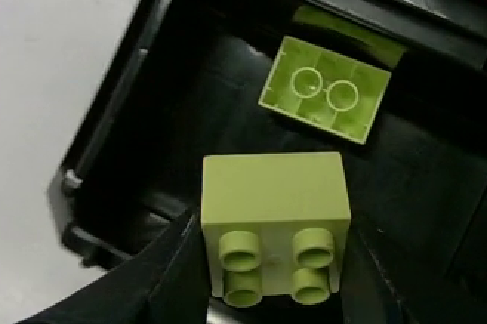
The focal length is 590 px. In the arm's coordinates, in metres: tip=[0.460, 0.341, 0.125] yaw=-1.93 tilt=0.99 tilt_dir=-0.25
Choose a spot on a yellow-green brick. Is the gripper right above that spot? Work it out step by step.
Yellow-green brick: at (276, 227)
Where the gripper would land: (274, 221)
Error right in the image ≈ 0.004 m
Error up in the image ≈ -0.001 m
Image right, in the arm's axes = (cos(yaw), sin(yaw)) = (cos(-1.93), sin(-1.93)) = (-0.352, -0.936)
Image up, in the arm's axes = (-sin(yaw), cos(yaw)) = (0.936, -0.352)
Move = error right · image right + error up · image up = 0.004 · (-0.352, -0.936) + (-0.001) · (0.936, -0.352) = (-0.002, -0.003) m
Target = tip + move = (0.460, 0.341) + (-0.002, -0.003) = (0.458, 0.338) m
Length of the move = √((-0.002)² + (-0.003)²) = 0.004 m
Lined up (within 0.02 m)? 0.004 < 0.02, so yes
